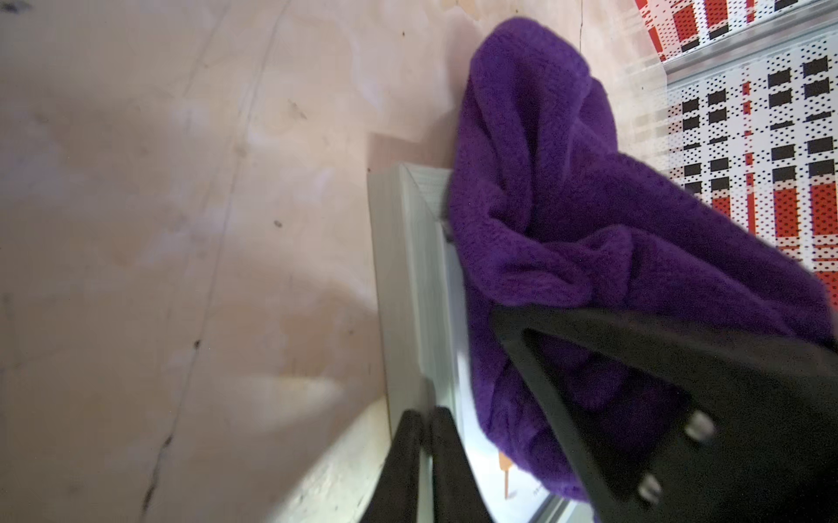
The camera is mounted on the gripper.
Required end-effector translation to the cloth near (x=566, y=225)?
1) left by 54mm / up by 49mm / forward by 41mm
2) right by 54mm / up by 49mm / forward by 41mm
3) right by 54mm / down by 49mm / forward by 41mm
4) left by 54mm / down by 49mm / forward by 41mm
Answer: 2)
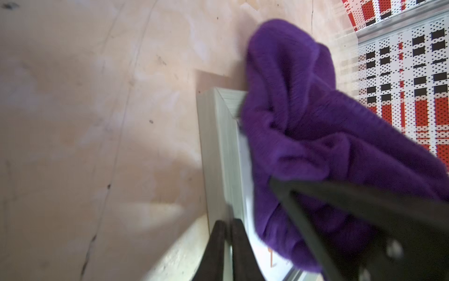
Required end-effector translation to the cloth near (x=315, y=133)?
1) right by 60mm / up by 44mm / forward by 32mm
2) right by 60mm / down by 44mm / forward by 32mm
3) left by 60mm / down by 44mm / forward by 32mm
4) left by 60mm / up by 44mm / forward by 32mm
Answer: 1)
